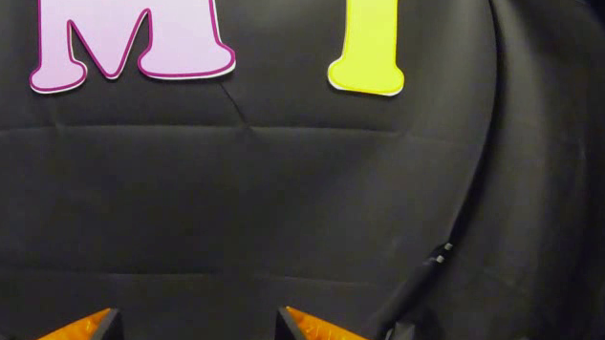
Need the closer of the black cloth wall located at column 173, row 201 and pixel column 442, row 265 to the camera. The black cloth wall located at column 173, row 201
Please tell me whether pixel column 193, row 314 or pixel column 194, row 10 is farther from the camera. Pixel column 193, row 314
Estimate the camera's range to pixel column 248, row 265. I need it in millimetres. Roughly 592 mm
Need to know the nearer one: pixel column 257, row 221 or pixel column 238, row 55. Pixel column 238, row 55
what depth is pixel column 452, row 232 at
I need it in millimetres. Roughly 681 mm
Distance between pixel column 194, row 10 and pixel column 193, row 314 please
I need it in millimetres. Roughly 698 mm
